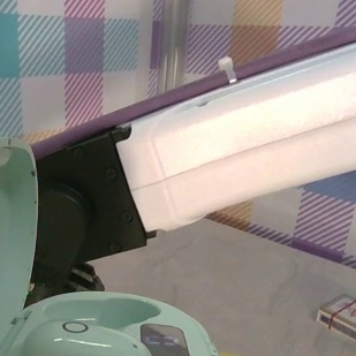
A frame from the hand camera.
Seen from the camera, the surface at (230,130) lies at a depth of 21.0 centimeters.
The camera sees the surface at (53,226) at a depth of 20.0 centimeters.
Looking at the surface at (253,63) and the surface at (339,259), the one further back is the surface at (339,259).
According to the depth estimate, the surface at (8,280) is 8.9 centimeters from the camera.
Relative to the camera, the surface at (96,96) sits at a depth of 80.6 centimeters.
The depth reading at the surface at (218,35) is 87.4 centimeters.
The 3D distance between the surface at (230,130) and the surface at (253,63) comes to 4.0 centimeters.
